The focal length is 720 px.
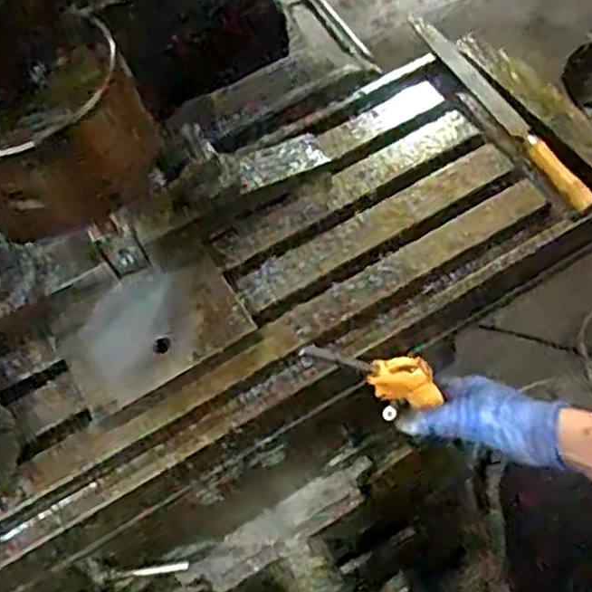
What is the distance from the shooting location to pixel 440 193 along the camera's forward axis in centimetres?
60.3

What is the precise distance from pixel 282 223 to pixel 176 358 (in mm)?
148

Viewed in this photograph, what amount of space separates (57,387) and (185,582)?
8.20 inches

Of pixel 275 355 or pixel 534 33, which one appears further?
pixel 534 33

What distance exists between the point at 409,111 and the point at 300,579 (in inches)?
16.81

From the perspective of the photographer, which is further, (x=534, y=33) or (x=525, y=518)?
(x=534, y=33)

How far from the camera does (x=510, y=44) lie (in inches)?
86.09

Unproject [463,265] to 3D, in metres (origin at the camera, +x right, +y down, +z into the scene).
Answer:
(0.133, -0.024, 0.562)

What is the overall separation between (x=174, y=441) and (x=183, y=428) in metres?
0.011

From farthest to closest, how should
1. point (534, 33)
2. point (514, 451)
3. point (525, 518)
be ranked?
point (534, 33) > point (525, 518) > point (514, 451)

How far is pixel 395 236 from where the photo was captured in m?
0.576

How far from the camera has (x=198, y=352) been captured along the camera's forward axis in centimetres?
52.9

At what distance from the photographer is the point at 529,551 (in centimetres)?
58.6

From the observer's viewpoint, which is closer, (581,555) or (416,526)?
(581,555)

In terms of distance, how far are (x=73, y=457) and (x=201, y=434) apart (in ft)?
0.288

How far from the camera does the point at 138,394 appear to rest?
0.512m

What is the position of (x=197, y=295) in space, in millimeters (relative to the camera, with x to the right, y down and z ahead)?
(-73, 0, 558)

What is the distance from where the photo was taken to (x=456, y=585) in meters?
0.614

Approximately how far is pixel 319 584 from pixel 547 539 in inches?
7.94

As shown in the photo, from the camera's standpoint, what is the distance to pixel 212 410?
54.1 centimetres

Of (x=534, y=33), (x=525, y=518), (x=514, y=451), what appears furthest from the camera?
(x=534, y=33)

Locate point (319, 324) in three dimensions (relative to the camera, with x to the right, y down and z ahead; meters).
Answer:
(0.018, 0.022, 0.550)

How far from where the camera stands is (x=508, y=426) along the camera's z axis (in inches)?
20.89
